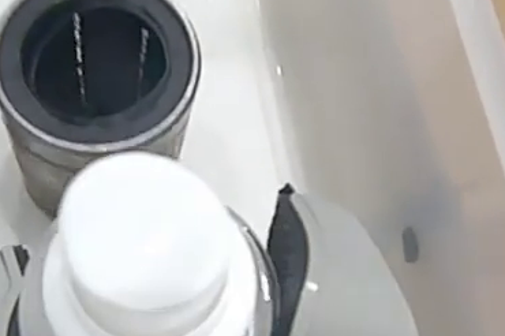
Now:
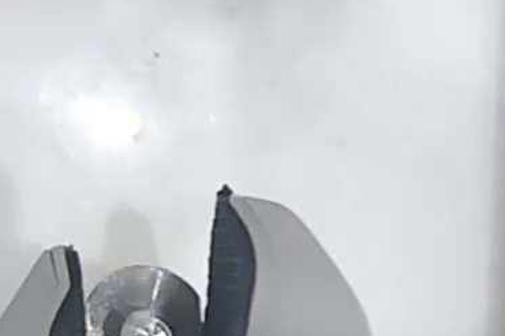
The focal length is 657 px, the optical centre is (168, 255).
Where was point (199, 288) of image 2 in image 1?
out of view
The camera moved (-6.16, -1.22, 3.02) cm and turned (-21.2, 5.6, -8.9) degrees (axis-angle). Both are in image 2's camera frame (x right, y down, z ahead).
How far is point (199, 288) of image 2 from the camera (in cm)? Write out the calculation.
In image 1: out of view, so can't triangulate
Depth ≈ 17.5 cm
